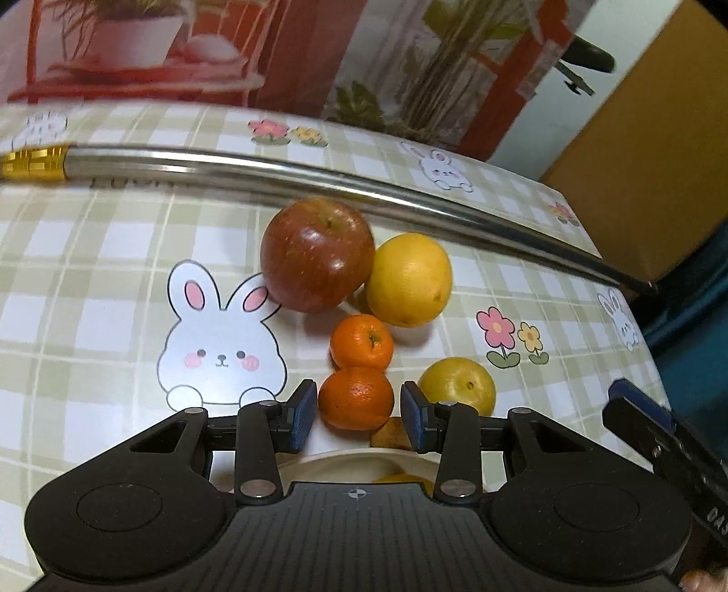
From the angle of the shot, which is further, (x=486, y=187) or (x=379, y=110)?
(x=379, y=110)

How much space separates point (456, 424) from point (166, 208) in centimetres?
21.3

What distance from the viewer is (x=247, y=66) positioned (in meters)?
0.385

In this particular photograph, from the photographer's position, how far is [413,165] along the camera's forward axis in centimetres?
33.9

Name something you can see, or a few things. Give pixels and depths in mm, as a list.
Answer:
- long metal pole [282, 176]: 220 mm
- apple [317, 254]: 159 mm
- table [91, 283]: 150 mm
- round citrus [457, 386]: 159 mm
- lemon [408, 278]: 177 mm

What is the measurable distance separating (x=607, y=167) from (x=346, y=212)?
53.2 centimetres

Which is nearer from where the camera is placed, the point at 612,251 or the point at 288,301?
the point at 288,301

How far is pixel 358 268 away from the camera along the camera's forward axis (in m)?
0.171

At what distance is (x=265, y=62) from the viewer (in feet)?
1.270

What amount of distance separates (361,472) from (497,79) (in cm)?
63.4

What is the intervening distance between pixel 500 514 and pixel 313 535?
34 millimetres

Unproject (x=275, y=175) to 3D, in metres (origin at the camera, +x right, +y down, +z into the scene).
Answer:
(-0.058, -0.089, 0.219)

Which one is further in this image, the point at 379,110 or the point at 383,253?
the point at 379,110

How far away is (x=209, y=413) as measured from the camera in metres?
0.146

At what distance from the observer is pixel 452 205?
0.876ft

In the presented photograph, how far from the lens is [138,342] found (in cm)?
14.8

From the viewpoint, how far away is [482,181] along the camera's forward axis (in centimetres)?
38.4

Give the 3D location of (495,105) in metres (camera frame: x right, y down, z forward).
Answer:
(0.258, -0.377, 0.525)
